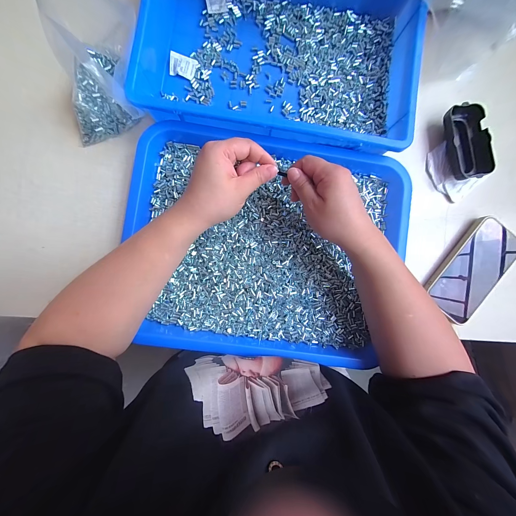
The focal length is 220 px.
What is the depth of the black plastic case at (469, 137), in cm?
33.5
